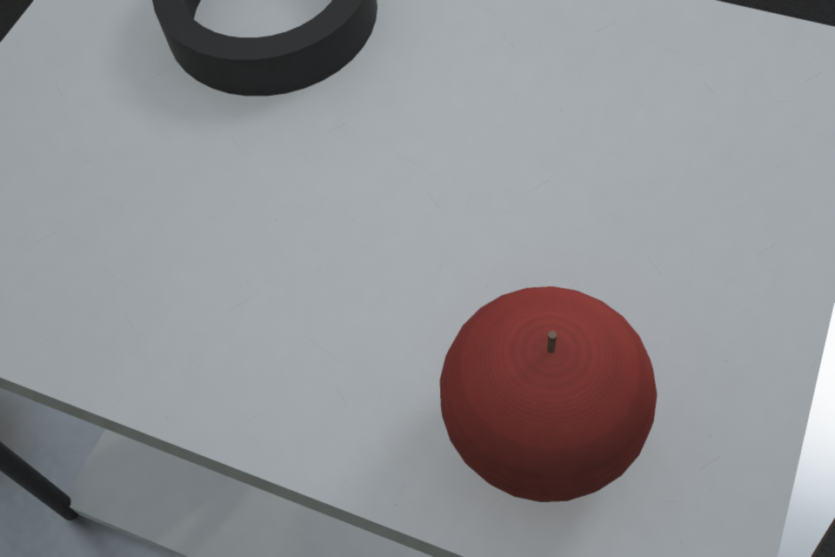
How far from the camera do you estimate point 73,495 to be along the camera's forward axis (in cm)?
65.3

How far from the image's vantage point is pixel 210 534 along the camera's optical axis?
0.633 meters

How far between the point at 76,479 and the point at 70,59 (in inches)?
12.45

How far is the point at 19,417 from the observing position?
2.311ft

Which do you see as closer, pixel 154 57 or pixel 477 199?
pixel 477 199

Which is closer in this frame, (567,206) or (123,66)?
(567,206)

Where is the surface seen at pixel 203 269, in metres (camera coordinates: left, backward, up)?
(0.087, -0.399, 0.004)

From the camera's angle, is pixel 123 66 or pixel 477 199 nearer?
pixel 477 199

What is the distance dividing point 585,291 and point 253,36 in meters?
0.203

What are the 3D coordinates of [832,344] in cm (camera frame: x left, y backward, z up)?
(-29.2, -68.7, -4.6)

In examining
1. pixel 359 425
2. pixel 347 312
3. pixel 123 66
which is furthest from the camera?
pixel 123 66

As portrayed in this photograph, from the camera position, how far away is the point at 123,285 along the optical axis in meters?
0.398

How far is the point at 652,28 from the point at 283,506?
38.0 centimetres

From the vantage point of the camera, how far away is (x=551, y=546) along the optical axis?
1.091 ft

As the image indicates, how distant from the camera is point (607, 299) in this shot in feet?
1.241

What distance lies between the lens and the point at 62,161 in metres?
0.432

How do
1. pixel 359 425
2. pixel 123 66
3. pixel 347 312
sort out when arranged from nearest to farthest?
1. pixel 359 425
2. pixel 347 312
3. pixel 123 66

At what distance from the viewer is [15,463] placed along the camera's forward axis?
0.576m

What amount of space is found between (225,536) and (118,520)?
7.4 cm

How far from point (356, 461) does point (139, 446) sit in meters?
0.360

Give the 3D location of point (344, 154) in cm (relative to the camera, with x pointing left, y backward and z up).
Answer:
(3.1, -42.3, 5.4)

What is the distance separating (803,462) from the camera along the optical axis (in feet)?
2.120
